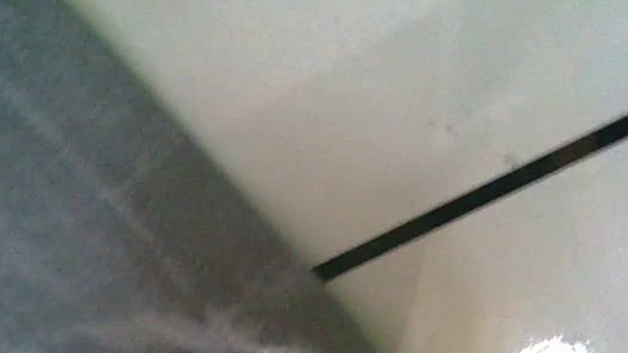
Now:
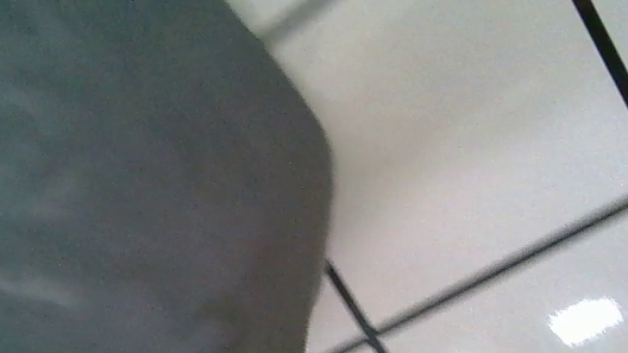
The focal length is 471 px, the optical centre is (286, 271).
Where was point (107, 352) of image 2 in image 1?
out of view
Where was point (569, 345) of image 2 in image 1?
out of view
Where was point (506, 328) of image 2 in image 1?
out of view
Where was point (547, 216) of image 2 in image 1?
out of view
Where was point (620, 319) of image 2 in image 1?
out of view
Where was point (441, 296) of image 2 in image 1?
out of view
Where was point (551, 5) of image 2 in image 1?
out of view
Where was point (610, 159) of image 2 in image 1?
out of view
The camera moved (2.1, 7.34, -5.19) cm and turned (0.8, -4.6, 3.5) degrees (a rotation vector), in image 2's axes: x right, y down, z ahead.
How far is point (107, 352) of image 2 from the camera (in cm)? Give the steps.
Match in image 1: out of view, so can't triangulate
Depth by eye ≈ 18.0 cm
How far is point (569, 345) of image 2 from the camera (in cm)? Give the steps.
Match in image 1: out of view, so can't triangulate
Depth by eye ≈ 15.1 cm
